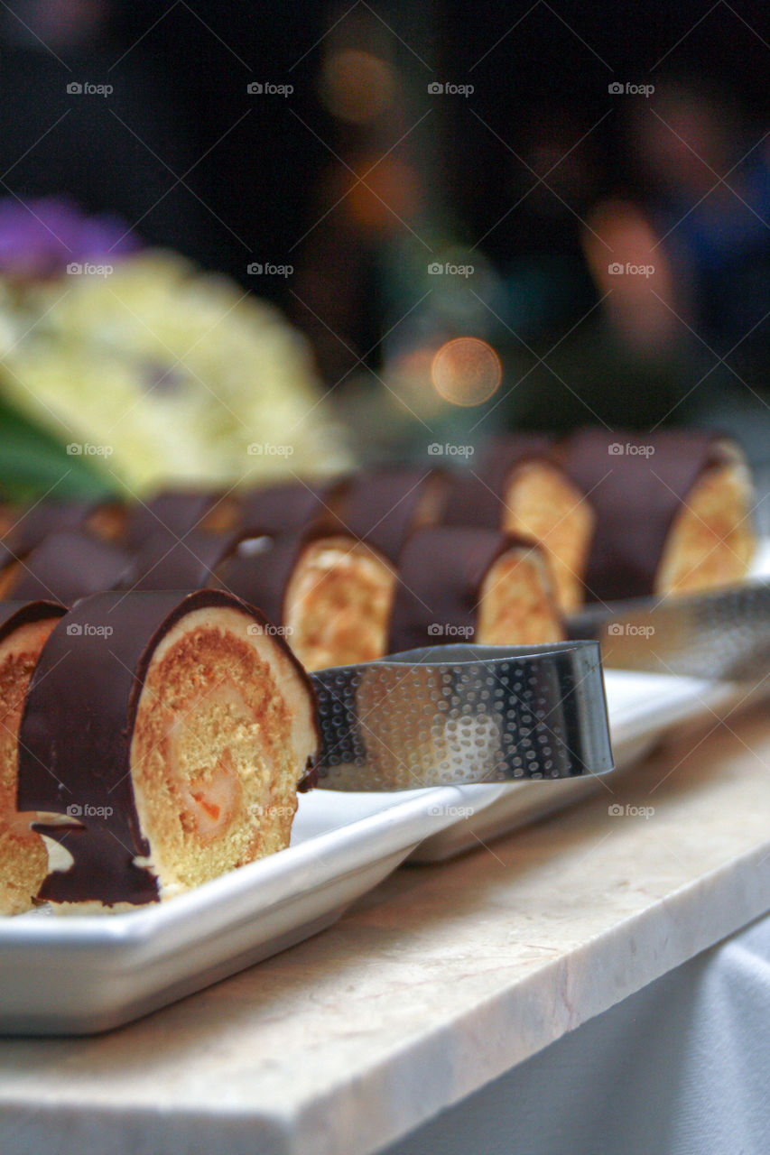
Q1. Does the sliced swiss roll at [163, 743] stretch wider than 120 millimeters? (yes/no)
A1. no

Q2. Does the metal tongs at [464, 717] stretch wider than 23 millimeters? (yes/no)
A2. yes

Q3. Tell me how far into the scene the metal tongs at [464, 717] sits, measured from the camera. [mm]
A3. 480 millimeters

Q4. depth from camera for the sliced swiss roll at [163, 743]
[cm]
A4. 42 centimeters

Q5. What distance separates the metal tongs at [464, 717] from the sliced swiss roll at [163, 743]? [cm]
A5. 9 centimeters

